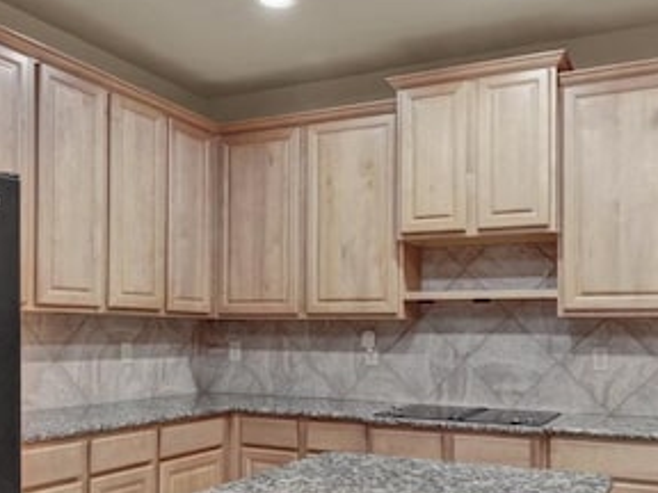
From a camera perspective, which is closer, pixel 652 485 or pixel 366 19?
pixel 652 485

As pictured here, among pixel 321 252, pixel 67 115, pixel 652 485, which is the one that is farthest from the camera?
pixel 321 252

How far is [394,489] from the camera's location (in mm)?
1615

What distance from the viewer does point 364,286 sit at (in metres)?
3.75

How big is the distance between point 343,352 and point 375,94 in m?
1.46

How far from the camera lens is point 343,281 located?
380 cm

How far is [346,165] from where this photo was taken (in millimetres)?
3850

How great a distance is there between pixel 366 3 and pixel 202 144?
1.29 metres

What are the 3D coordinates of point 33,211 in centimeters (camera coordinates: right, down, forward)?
(-122, -14, 306)

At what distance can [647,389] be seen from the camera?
333cm

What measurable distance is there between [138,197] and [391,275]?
51.3 inches

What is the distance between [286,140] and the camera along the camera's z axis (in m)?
4.03

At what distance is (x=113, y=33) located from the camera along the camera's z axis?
145 inches

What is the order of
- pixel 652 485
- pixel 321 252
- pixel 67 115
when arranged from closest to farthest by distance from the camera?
pixel 652 485, pixel 67 115, pixel 321 252

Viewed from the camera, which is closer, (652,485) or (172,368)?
(652,485)

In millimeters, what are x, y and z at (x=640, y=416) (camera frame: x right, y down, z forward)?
(1434, 786, 3283)

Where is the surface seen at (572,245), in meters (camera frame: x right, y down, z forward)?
(1.08, 0.00, 3.25)

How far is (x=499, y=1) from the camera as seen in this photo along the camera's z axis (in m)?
3.26

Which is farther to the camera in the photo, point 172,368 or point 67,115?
point 172,368

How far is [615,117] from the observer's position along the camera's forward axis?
3220 mm

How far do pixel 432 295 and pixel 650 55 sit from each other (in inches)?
59.0

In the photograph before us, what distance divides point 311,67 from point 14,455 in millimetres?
2626

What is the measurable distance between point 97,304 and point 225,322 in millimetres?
1266
